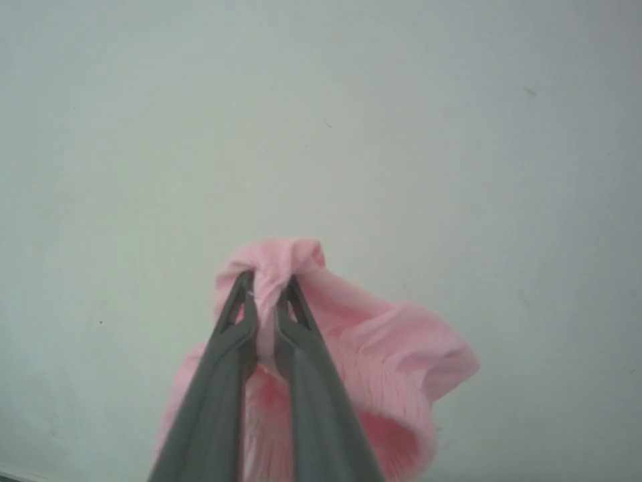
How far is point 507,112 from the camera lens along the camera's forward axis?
0.332 m

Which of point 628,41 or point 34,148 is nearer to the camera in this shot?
point 628,41

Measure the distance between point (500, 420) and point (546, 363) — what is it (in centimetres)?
10.6

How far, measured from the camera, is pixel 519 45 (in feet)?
1.005

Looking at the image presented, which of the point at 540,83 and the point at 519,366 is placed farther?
the point at 519,366

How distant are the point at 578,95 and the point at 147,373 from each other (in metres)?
0.656

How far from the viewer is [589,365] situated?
409 millimetres

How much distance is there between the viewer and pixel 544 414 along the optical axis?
17.50 inches

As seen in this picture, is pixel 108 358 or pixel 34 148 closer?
pixel 34 148

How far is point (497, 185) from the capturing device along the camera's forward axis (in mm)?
363

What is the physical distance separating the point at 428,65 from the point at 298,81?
0.428 feet

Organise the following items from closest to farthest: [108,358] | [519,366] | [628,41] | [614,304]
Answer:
[628,41]
[614,304]
[519,366]
[108,358]

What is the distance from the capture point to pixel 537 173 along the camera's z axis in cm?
35.0

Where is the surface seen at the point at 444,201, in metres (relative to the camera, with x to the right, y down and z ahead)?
(0.134, -0.043, 0.379)

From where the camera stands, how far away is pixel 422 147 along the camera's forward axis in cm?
35.9

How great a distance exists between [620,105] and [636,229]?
0.401 feet

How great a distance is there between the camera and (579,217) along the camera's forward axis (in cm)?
35.7

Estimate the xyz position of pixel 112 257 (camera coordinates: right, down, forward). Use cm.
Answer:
(-30.4, 2.5, 44.6)

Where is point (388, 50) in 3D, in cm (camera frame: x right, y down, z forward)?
(6.7, -19.0, 33.1)

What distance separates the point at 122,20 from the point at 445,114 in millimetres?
375

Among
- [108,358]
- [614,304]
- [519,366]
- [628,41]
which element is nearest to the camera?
[628,41]

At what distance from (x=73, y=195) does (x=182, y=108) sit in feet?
0.690

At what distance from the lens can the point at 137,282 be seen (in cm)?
45.7
